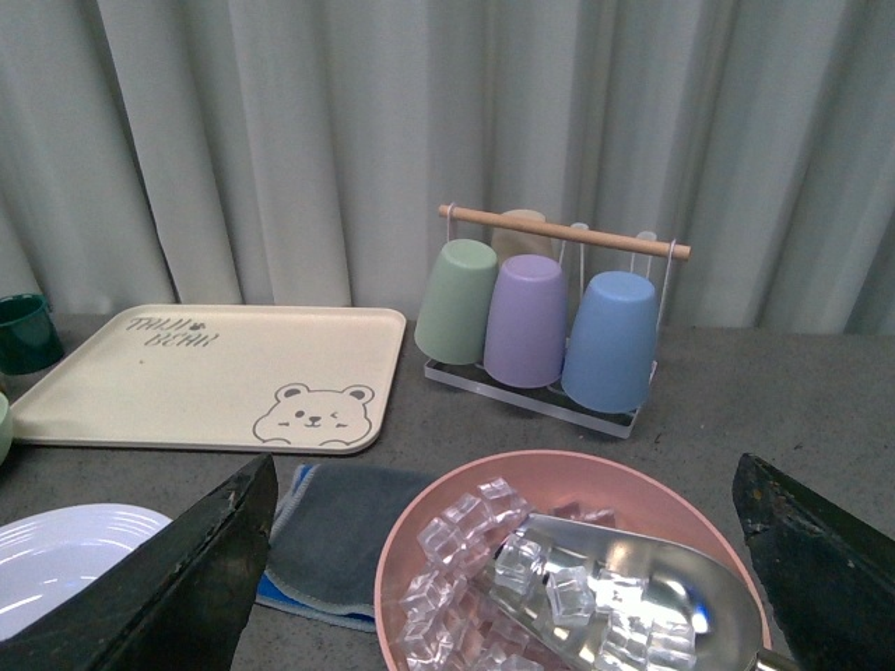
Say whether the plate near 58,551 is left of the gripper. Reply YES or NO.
YES

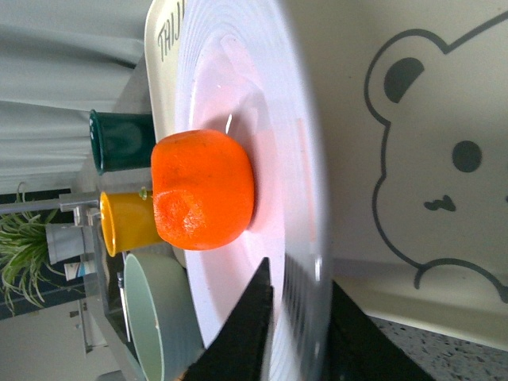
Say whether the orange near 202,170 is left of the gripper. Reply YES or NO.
YES

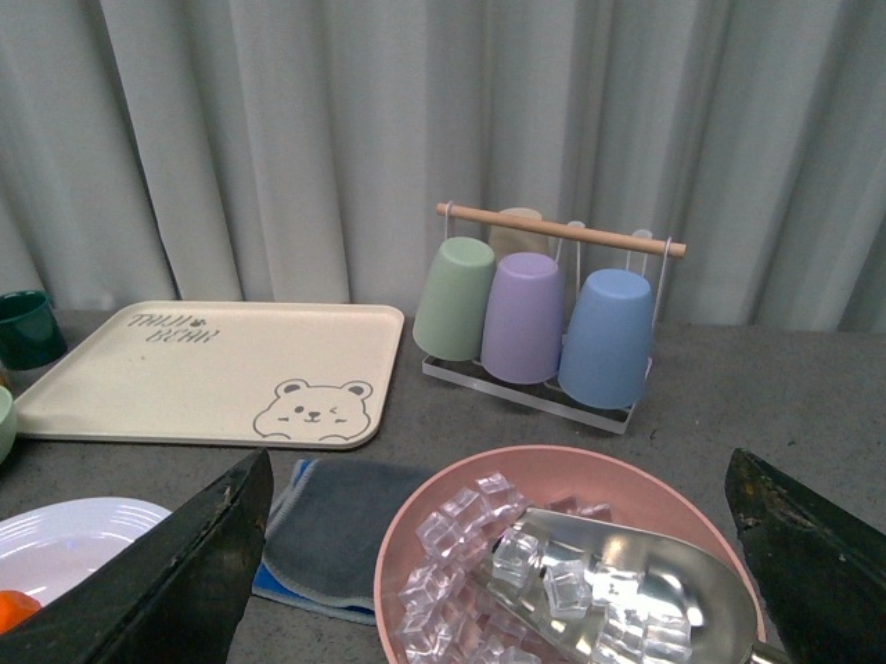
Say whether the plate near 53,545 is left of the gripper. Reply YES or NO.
YES

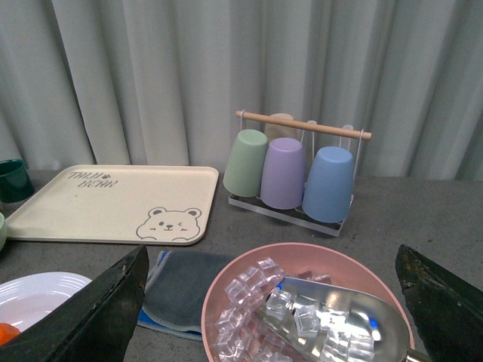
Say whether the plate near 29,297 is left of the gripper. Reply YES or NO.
YES

